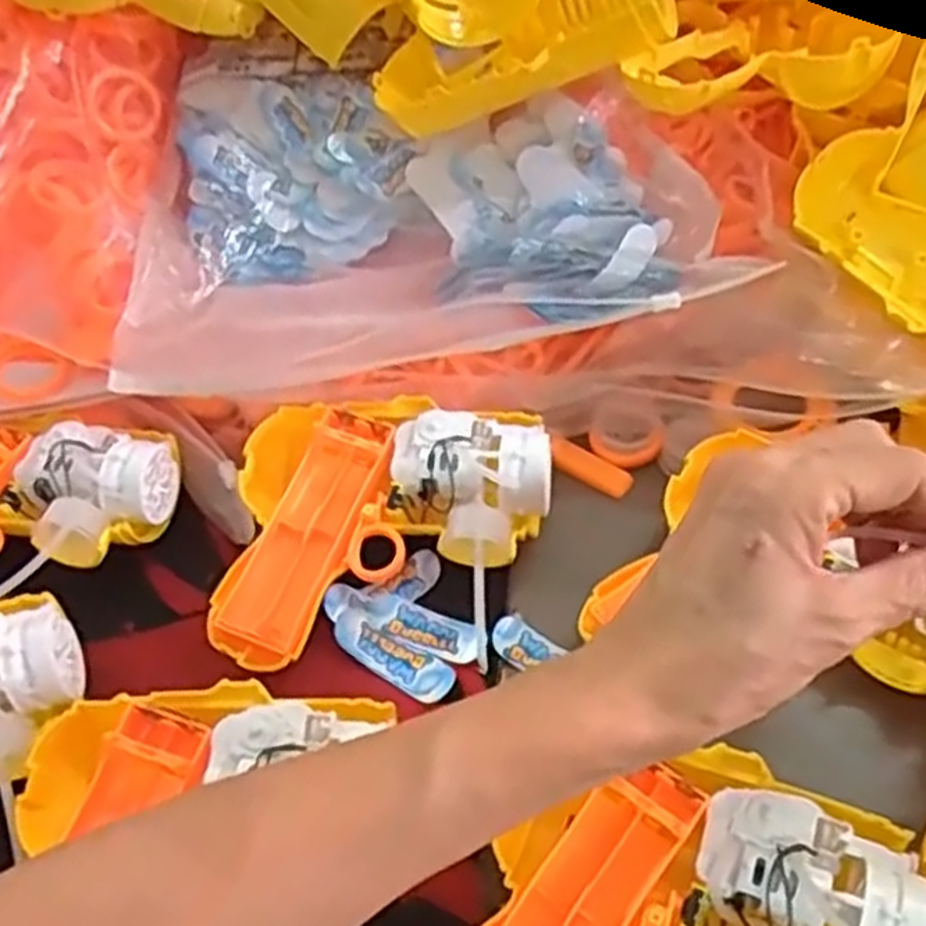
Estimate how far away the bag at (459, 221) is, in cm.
46.5
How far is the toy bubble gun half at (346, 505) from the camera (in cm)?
41.1
